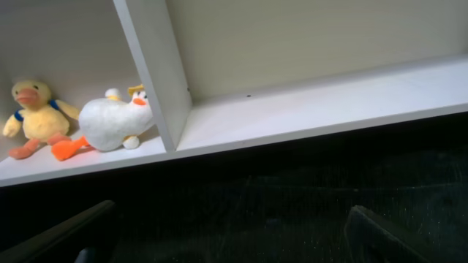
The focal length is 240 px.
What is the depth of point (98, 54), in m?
0.41
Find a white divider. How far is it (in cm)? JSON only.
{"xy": [143, 14], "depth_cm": 28.3}
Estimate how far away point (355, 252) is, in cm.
9.0
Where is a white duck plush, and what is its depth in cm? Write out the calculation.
Pixel: (114, 120)
Opposite edges: (96, 99), (105, 150)
Apparent size = sqrt((105 - 96)^2 + (150 - 99)^2) = 52 px
Physical size ≈ 7.3 cm
Distance = focal length * physical size / apparent size = 240 * 7.3 / 52 = 33.7 cm
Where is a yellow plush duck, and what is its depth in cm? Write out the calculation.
Pixel: (41, 117)
Opposite edges: (34, 151), (48, 88)
Apparent size = sqrt((48 - 34)^2 + (151 - 88)^2) = 65 px
Physical size ≈ 11.2 cm
Distance = focal length * physical size / apparent size = 240 * 11.2 / 65 = 41.4 cm
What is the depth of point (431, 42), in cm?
43.2
